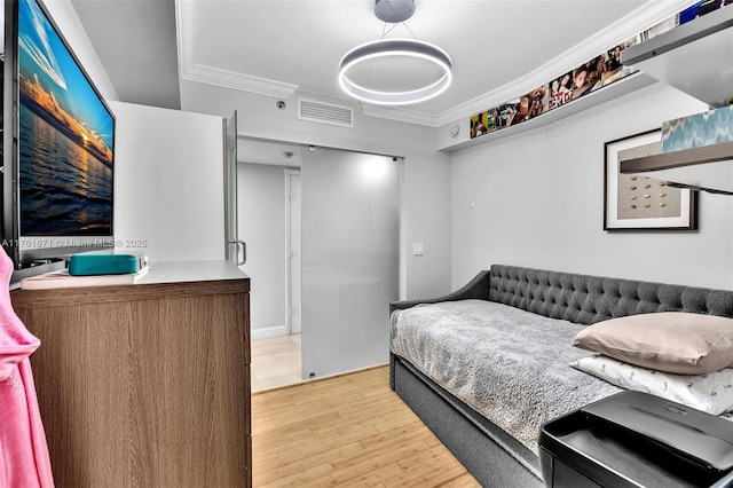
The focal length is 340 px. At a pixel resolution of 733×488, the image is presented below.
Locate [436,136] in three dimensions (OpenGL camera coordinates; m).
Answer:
(0.77, 1.17, -3.71)

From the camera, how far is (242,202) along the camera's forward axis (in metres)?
4.29

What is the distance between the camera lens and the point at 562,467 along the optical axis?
0.70m

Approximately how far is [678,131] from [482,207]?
2.76 m

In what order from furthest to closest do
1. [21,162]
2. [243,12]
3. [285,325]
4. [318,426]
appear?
[285,325]
[318,426]
[243,12]
[21,162]

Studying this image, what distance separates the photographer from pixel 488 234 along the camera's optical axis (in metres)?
3.37

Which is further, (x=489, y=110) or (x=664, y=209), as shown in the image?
(x=489, y=110)

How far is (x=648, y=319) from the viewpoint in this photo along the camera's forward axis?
1.53 m

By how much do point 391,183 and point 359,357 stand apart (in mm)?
1807

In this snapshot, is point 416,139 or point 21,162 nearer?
point 21,162

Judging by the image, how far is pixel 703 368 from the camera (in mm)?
1211

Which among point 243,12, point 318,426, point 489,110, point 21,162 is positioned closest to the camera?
point 21,162

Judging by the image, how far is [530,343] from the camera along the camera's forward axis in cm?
198

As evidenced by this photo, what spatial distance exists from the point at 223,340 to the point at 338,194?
2481 mm

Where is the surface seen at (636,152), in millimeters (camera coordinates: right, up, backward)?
(1743, 588, -2197)

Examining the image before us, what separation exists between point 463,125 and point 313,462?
309 centimetres

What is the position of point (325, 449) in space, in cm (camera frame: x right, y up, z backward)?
(-25, -128, -211)

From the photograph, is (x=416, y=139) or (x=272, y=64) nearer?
(x=272, y=64)

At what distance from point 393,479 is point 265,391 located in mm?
1489

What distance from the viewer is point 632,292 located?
2.14 meters

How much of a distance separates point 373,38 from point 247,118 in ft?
3.93

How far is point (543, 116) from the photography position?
2621mm

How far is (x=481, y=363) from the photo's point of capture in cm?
184
